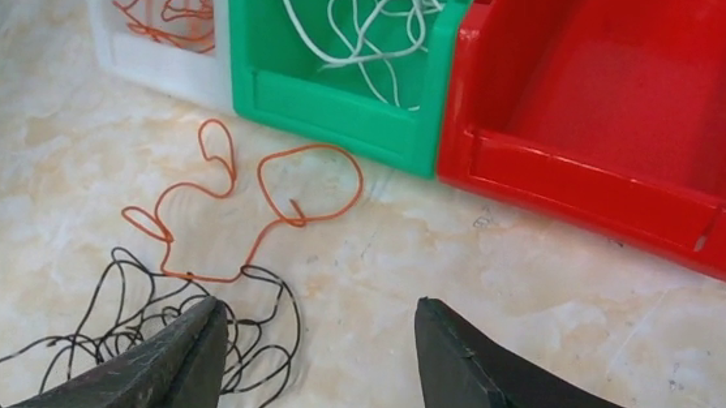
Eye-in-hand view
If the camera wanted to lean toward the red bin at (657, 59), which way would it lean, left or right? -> right
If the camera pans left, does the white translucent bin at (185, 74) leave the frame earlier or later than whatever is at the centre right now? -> later
